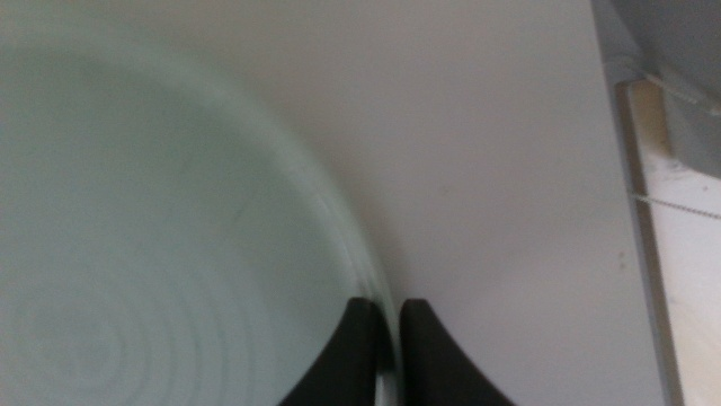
Is point column 24, row 376 less than 8.9 inches from the camera?
[a] Yes
[b] No

[a] Yes

Find the distance between the mint green bowl near column 147, row 248 and the camera.
[a] 9.4 inches
[b] 4.8 inches
[c] 18.2 inches

[b] 4.8 inches

Depth reading at point column 419, row 106?
[a] 4.6 inches
[b] 8.4 inches
[c] 27.9 inches
[d] 15.3 inches

[a] 4.6 inches

Compute the depth of point column 543, row 42 in camera coordinates.
[a] 4.3 inches
[b] 2.2 inches

[a] 4.3 inches

Need to know if point column 451, row 371 is further from the camera than point column 165, row 221.
[a] No
[b] Yes

[a] No

